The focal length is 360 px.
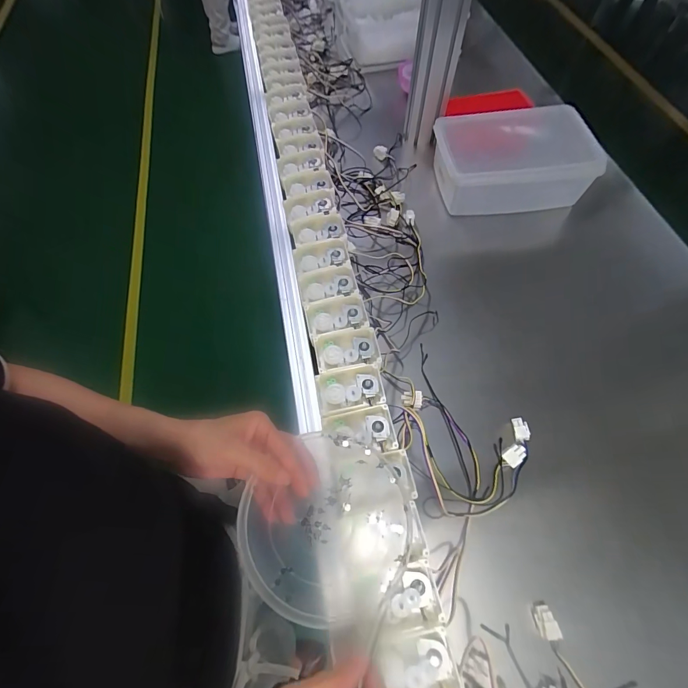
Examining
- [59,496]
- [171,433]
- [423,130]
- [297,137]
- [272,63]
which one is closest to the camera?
[59,496]

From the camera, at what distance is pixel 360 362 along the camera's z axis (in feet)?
1.45

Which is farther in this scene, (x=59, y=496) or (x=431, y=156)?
(x=431, y=156)

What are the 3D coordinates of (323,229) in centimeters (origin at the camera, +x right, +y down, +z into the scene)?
(-3.1, -16.7, 53.3)

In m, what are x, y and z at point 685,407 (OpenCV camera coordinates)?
(0.836, 0.156, 0.905)

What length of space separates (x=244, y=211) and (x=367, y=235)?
33.04 inches

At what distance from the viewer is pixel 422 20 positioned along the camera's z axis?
0.75 metres

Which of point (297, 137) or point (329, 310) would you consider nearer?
point (329, 310)

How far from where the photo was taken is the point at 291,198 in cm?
55.9

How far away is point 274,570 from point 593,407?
1.01 metres

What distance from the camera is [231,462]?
0.32m

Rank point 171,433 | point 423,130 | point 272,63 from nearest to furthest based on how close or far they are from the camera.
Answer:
1. point 171,433
2. point 272,63
3. point 423,130

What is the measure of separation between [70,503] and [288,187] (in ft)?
1.64

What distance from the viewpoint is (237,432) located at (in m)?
0.33

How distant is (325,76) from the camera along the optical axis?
2.975 feet

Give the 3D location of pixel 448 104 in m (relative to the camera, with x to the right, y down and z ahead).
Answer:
(0.230, -0.530, 0.817)

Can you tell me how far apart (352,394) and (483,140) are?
2.311ft

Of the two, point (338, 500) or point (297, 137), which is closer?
point (338, 500)

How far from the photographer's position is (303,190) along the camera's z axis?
0.56 m

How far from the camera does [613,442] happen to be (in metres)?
0.91

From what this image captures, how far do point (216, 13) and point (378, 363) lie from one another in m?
2.52

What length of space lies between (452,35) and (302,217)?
0.49 metres

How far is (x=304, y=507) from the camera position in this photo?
33.3cm
